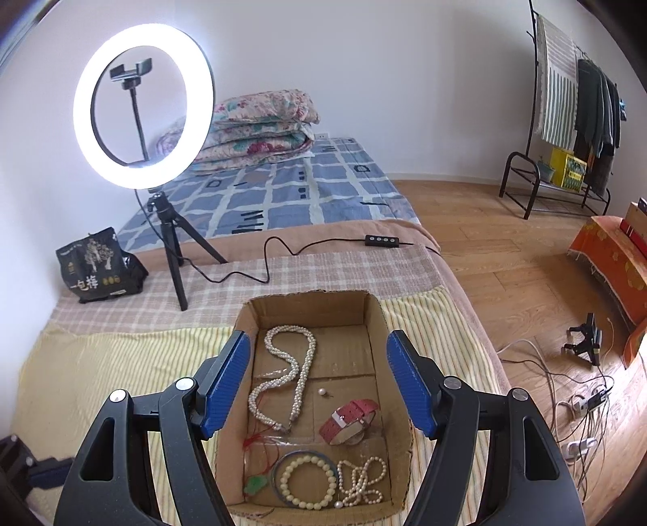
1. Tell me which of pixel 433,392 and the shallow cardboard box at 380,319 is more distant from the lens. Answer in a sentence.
Between the shallow cardboard box at 380,319 and pixel 433,392, the one that lies farther from the camera is the shallow cardboard box at 380,319.
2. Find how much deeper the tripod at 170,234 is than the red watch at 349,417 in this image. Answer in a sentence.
The offset in depth of the tripod at 170,234 relative to the red watch at 349,417 is 170 mm.
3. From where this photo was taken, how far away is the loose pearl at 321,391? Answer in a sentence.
From the lens, the loose pearl at 321,391 is about 267 mm away.
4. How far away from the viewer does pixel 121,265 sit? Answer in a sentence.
The range from the camera to pixel 121,265 is 383 mm.
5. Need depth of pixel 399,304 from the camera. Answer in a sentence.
Pixel 399,304 appears at a camera distance of 361 mm.
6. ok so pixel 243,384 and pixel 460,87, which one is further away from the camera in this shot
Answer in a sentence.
Comparing how far pixel 243,384 and pixel 460,87 are from the camera, the farther is pixel 460,87.
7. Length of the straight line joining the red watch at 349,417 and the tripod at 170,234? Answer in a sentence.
The distance separating the red watch at 349,417 and the tripod at 170,234 is roughly 376 mm.
